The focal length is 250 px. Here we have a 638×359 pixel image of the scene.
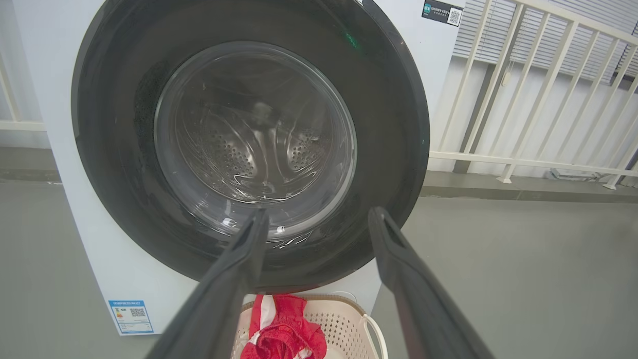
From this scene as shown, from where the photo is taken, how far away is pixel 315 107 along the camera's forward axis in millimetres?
454

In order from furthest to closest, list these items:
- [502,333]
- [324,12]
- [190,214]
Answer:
[502,333] > [190,214] > [324,12]

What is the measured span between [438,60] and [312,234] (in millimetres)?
388

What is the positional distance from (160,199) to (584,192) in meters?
2.565

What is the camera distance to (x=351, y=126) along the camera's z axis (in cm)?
43.8

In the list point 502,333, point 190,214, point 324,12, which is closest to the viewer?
point 324,12

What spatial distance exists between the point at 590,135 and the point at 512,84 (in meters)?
0.770

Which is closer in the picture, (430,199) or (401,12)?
(401,12)

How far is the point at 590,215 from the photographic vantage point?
5.642 feet

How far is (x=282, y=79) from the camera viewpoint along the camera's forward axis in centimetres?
43.3

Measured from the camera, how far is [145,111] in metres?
0.418

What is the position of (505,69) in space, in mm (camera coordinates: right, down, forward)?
(1108, -658, 1477)

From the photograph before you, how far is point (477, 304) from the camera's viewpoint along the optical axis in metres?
0.864

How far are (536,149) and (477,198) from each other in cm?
56.2

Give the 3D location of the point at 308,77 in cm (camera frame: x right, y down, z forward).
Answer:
(-1.7, -16.6, 41.8)

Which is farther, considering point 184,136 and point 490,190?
point 490,190

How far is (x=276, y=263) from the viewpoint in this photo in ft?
1.665

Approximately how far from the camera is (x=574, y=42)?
1423mm

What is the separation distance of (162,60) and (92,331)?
65.2cm

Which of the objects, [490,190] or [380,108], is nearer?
[380,108]

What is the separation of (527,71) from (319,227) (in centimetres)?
172.3

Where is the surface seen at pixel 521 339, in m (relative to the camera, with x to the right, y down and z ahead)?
(0.658, 0.517, 0.752)

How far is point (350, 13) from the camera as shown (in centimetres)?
35.1
